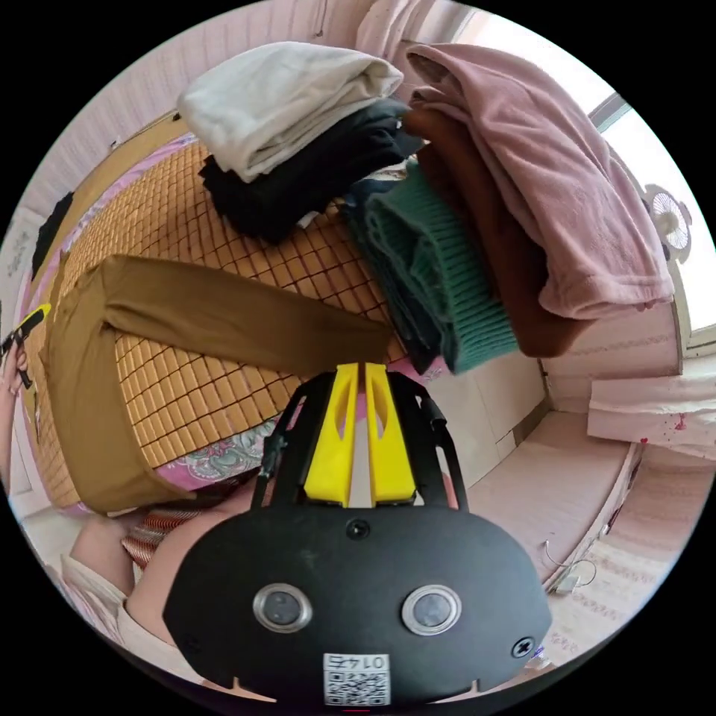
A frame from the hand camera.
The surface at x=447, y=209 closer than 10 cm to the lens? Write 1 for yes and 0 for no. 0
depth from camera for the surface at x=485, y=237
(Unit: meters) 0.145 m.
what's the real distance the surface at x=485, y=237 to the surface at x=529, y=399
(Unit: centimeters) 134.8 cm.
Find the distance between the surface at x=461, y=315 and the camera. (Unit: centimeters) 19.3 cm.
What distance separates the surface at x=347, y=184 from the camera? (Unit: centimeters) 26.0 cm.
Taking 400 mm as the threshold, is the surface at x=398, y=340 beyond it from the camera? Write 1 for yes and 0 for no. 0
